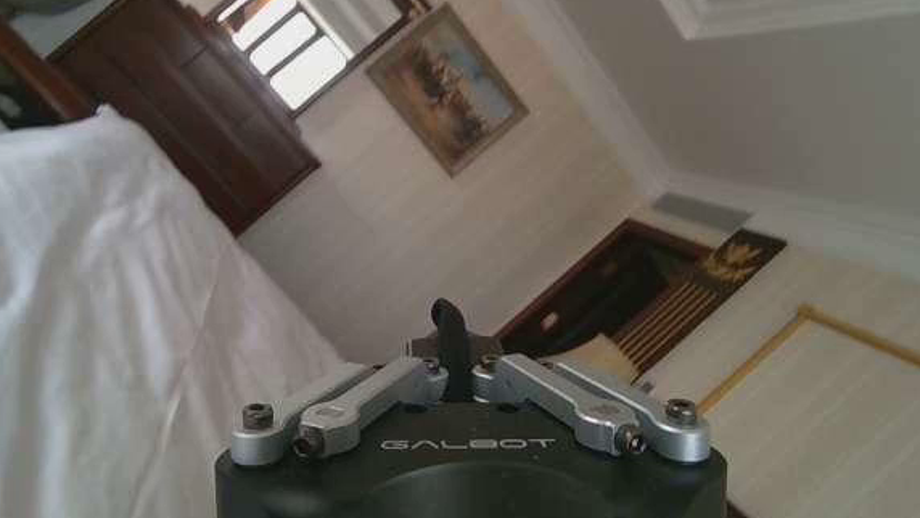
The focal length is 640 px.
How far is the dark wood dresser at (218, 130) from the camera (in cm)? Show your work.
True span ≈ 113.8 cm
Opposite edges: (101, 13), (282, 194)
Span in the image = √((282 − 101)² + (194 − 13)²) = 256 px
Depth = focal length × true span ÷ span in the image = 640 × 113.8 ÷ 256 = 284.5 cm
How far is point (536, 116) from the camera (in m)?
3.809
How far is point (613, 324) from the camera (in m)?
3.670
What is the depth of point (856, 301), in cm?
241.8
